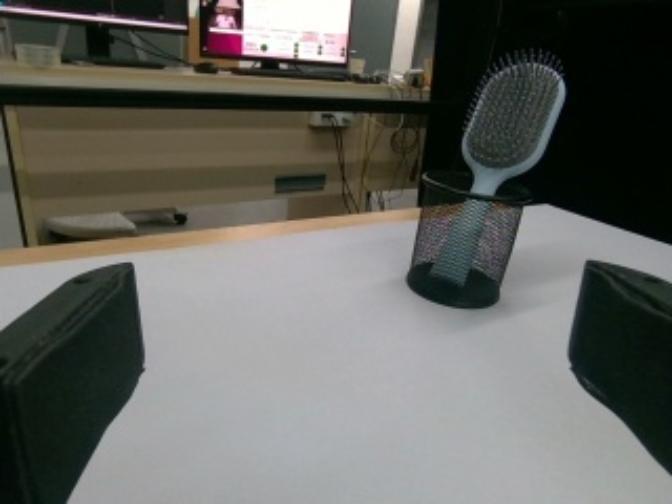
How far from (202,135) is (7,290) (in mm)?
1191

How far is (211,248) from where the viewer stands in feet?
1.488

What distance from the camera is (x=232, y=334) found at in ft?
1.039

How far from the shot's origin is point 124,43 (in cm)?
176.8

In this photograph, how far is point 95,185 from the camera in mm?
1330

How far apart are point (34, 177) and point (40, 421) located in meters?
1.443

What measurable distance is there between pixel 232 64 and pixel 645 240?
5.127 feet

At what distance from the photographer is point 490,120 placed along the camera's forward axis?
0.410m

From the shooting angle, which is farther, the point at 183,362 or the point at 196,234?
the point at 196,234

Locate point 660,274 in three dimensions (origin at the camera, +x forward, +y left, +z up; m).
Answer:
(0.512, -0.348, -0.024)

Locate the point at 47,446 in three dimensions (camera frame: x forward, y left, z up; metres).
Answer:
(0.059, 0.039, -0.026)

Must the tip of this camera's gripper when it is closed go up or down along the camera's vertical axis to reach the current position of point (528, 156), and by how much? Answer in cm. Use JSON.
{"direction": "up", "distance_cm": 8.9}

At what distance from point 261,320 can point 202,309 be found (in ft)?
0.155

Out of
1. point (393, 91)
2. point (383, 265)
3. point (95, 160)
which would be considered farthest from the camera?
point (393, 91)

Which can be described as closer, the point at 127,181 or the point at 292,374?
the point at 292,374

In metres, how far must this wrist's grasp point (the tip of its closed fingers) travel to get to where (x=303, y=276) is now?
0.306

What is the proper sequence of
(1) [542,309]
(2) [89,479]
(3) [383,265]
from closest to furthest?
(2) [89,479] → (1) [542,309] → (3) [383,265]

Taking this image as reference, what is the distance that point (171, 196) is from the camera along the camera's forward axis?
1475 millimetres

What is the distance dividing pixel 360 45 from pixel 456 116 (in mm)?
2598

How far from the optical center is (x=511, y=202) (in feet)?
1.175

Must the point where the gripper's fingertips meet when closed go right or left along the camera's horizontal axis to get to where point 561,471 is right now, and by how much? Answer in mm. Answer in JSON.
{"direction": "right", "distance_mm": 111}

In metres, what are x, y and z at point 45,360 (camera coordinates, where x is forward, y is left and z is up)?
(0.059, 0.039, -0.015)

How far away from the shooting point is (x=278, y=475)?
21.3 cm

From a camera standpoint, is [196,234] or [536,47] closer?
[196,234]

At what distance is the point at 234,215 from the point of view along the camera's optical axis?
228.7cm

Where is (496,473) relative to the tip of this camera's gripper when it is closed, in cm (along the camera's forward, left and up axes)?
(11.6, -7.7, -10.2)

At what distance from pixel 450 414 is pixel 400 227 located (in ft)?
1.092
